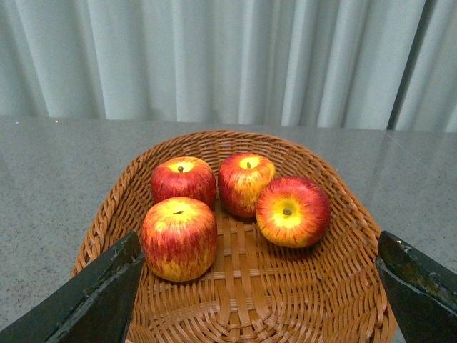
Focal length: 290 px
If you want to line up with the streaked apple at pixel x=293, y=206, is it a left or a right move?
Right for the streaked apple at pixel x=293, y=206.
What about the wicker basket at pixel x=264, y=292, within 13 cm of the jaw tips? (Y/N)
N
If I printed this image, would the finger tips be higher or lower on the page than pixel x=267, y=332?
In the image, the finger tips appear higher than pixel x=267, y=332.
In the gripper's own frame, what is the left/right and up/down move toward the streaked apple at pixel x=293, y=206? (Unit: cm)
Move 5.0 cm right and 8.5 cm down.
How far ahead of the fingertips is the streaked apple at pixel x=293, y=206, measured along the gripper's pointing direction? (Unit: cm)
Around 13.4 cm forward.
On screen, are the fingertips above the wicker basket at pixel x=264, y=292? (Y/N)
Y.
